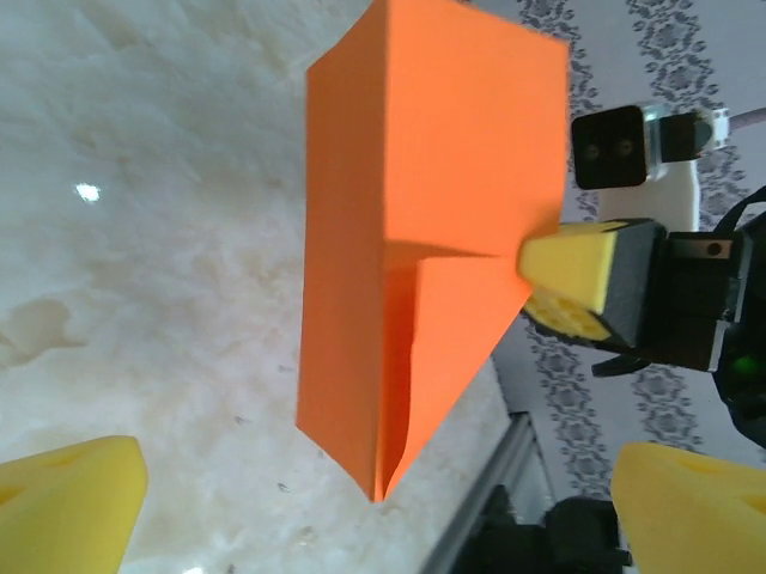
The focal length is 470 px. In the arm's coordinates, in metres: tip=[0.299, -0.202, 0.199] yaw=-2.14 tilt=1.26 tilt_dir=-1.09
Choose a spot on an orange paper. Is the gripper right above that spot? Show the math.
Orange paper: at (437, 116)
Where the gripper would land: left of the image
Error right in the image ≈ 0.020 m
Error up in the image ≈ 0.116 m
Image right, in the arm's axes = (cos(yaw), sin(yaw)) = (cos(-2.14), sin(-2.14)) = (-0.539, -0.842)
Image up, in the arm's axes = (-sin(yaw), cos(yaw)) = (0.842, -0.539)
Move = error right × image right + error up × image up = 0.020 × (-0.539, -0.842) + 0.116 × (0.842, -0.539) = (0.087, -0.079) m
Target = tip + move = (0.299, -0.202) + (0.087, -0.079) = (0.386, -0.281) m
Distance to move = √(0.087² + (-0.079)²) = 0.118 m
Lined up (within 0.02 m)? 0.118 ≥ 0.02, so no
